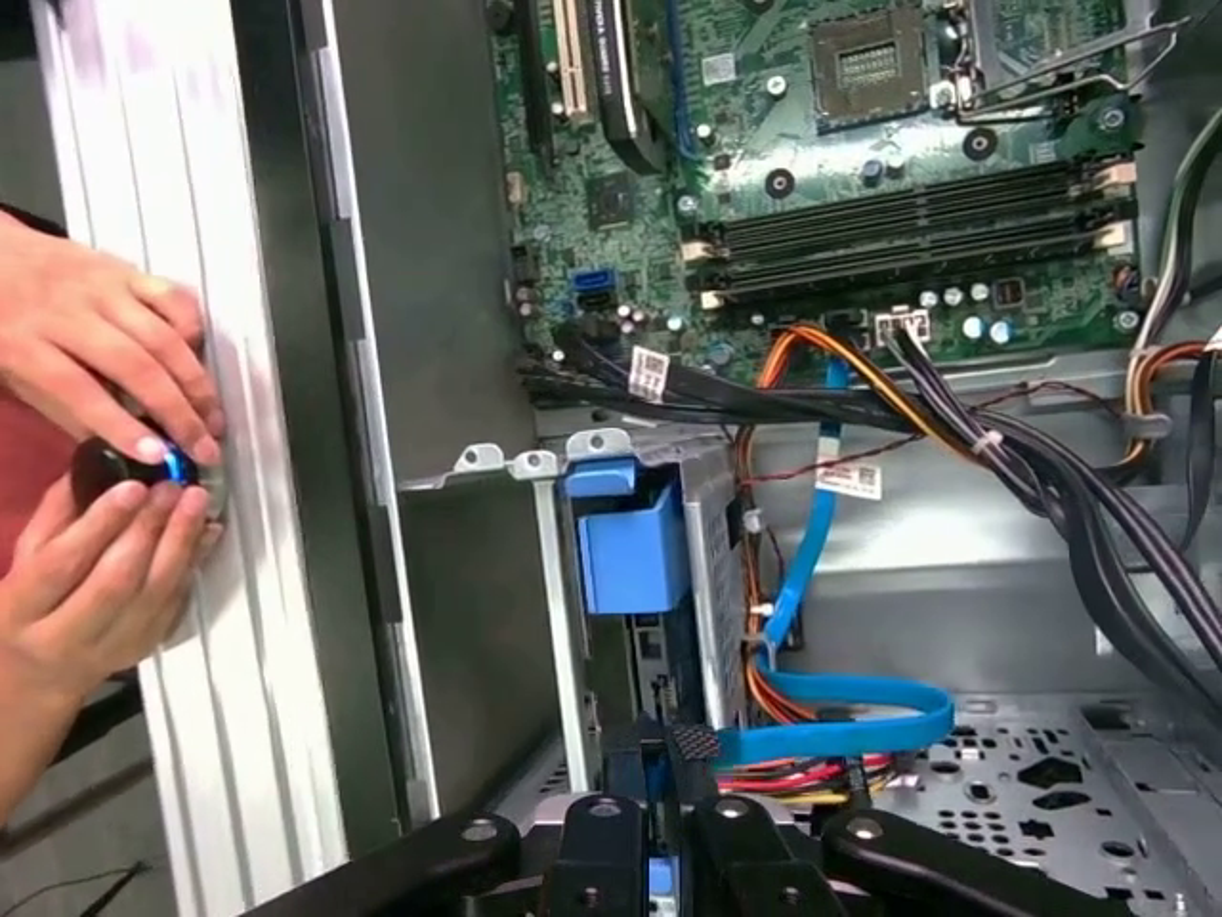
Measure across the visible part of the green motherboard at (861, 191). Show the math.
True size ≈ 24.6 cm
Edges: (506, 191), (1133, 191)
Size in the image = 1133 - 506 = 627 px
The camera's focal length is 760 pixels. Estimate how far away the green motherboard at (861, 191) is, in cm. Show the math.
Depth = focal length × true size / size in the image = 760 × 24.6 / 627 = 29.8 cm
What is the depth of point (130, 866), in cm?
138.3
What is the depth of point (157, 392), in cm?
38.9
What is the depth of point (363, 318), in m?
0.20
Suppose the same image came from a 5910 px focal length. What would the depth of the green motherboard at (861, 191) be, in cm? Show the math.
Depth = focal length × true size / size in the image = 5910 × 24.6 / 627 = 231.9 cm
